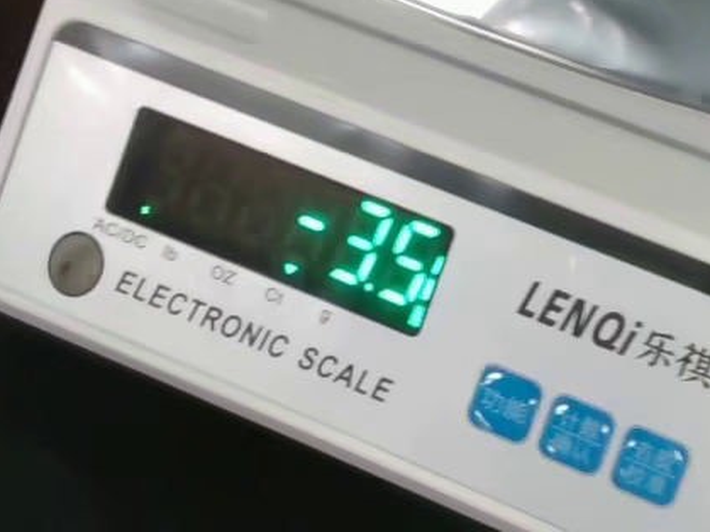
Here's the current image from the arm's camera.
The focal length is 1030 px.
Give an estimate of the overall length of the display located at <271, 217>.
Options: 4 cm | 2 cm | 1 cm | 8 cm
-> 8 cm
Depth estimate for the display located at <271, 217>, please.
Options: 3 cm | 5 cm | 11 cm | 23 cm
-> 23 cm
